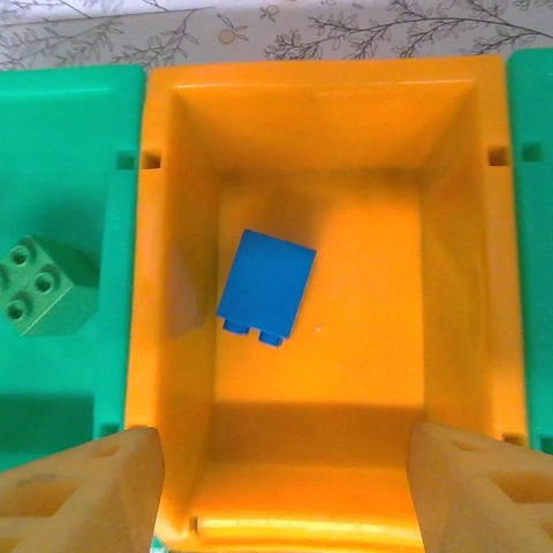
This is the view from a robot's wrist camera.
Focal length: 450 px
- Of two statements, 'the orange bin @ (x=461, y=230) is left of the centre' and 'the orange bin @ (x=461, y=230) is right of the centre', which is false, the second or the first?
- the first
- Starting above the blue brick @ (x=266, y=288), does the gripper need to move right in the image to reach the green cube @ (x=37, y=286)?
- no
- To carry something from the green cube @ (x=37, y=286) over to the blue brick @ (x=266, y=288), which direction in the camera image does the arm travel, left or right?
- right
